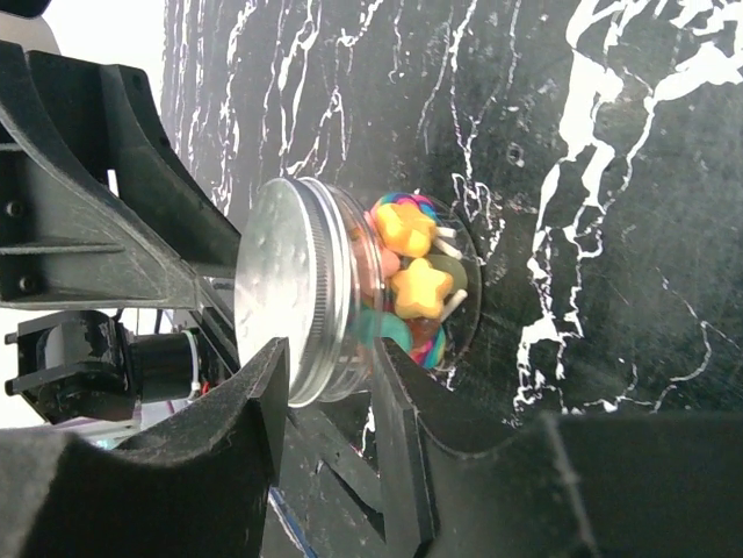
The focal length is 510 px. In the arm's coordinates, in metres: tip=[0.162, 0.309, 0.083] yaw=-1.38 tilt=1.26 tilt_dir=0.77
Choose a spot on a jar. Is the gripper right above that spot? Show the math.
Jar: pixel (358, 272)
Where the gripper would land: (494, 339)
Gap right in the picture ≈ -0.007 m
Gap up in the picture ≈ 0.024 m
Picture right, in the arm's axes = (cos(yaw), sin(yaw)) = (cos(-1.38), sin(-1.38)) = (0.190, -0.982)
Picture up, in the arm's axes = (-sin(yaw), cos(yaw)) = (0.982, 0.190)
Move = gap right × picture right + gap up × picture up = -0.007 × (0.190, -0.982) + 0.024 × (0.982, 0.190) = (0.022, 0.011) m
New position = tip + move = (0.162, 0.309) + (0.022, 0.011) = (0.184, 0.320) m
Distance to move = √(0.022² + 0.011²) = 0.025 m
Lined up (within 0.02 m)? 0.025 ≥ 0.02, so no
